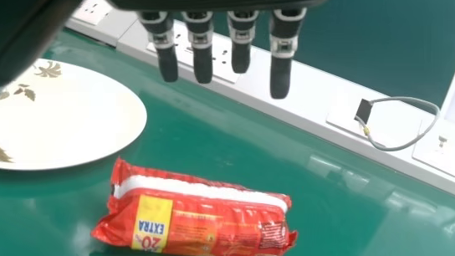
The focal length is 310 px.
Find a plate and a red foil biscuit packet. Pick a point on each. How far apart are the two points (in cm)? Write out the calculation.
Plate: at (65, 115), depth ≈ 35.6 cm
Red foil biscuit packet: at (164, 212), depth ≈ 19.9 cm
Offset in the image plane ≈ 15.5 cm
Depth offset = 35.6 - 19.9 = 15.7 cm
Straight-line distance = √(offset in the image plane² + depth offset²) = √(15.5² + 15.7²) = 22.1 cm
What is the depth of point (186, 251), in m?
0.20
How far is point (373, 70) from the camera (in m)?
0.53
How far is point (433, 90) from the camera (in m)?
0.48
